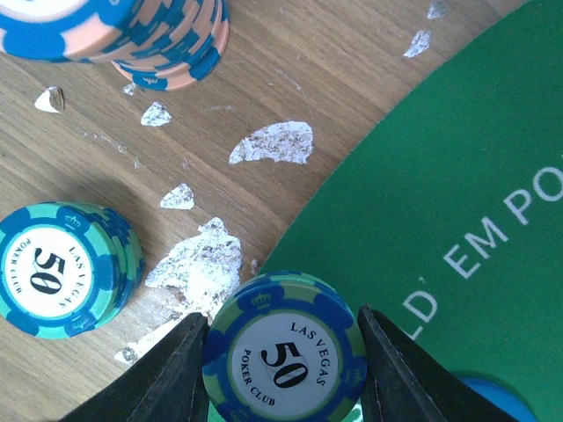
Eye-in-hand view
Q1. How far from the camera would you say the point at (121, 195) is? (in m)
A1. 0.112 m

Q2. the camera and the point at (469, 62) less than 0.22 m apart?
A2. yes

